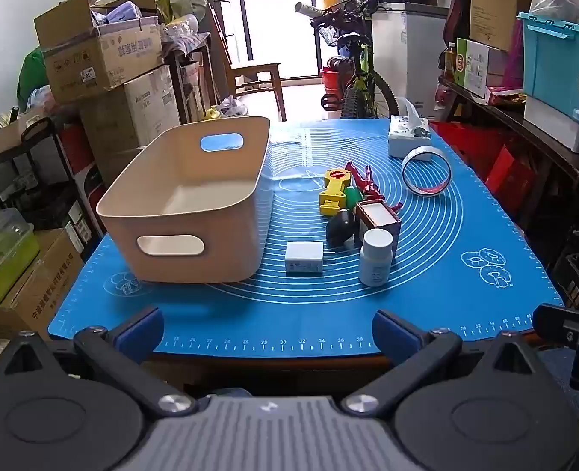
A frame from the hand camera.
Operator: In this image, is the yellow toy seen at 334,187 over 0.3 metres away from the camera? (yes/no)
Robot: Yes.
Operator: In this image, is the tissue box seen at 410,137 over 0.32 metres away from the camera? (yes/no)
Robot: Yes.
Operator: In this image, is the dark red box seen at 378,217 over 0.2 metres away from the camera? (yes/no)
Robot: Yes.
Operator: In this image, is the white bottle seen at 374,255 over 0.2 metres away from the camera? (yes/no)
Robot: Yes.
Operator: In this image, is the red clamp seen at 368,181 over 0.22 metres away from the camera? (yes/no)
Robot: Yes.
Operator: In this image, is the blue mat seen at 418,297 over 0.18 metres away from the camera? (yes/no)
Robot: Yes.
